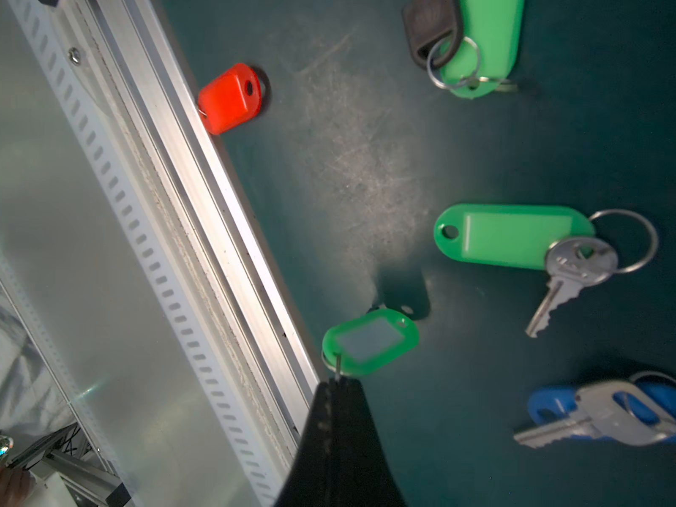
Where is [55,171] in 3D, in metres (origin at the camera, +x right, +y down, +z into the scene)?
(-0.250, -0.067, 0.236)

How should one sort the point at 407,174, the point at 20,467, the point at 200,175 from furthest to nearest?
the point at 20,467
the point at 200,175
the point at 407,174

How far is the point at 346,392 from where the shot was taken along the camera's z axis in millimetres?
86

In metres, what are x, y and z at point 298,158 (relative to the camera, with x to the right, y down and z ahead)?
(-0.019, -0.042, 0.133)

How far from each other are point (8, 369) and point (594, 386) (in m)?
0.984

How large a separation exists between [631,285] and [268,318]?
163 mm

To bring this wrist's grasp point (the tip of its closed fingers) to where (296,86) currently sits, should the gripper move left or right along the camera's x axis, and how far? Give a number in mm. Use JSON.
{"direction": "left", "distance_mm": 19}

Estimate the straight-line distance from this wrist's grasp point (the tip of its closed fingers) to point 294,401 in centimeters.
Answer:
10.9

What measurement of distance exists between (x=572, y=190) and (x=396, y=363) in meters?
0.099

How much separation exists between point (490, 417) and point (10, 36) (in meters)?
0.402

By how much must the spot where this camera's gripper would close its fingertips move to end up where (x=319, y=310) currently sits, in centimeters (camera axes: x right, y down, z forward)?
(-1.1, -1.9, 6.1)

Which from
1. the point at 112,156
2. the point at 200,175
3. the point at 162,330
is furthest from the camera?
the point at 162,330

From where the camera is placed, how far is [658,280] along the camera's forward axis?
95 mm

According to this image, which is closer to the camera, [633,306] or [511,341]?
[633,306]

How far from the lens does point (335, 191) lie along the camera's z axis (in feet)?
0.428

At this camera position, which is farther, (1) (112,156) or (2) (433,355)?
(1) (112,156)

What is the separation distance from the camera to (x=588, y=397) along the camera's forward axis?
109 millimetres

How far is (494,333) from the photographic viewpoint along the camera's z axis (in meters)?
0.122

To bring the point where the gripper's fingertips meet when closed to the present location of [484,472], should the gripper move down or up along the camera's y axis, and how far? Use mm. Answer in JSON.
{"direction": "down", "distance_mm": 52}

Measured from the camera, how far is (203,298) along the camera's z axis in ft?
0.653

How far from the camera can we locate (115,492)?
17.69 inches

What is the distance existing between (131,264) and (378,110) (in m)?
0.228

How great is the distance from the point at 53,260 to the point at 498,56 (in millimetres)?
420

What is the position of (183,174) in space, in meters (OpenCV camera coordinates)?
(-0.096, -0.046, 0.170)

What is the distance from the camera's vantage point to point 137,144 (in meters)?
0.180

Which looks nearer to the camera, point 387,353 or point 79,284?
point 387,353

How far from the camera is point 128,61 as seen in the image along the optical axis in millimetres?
161
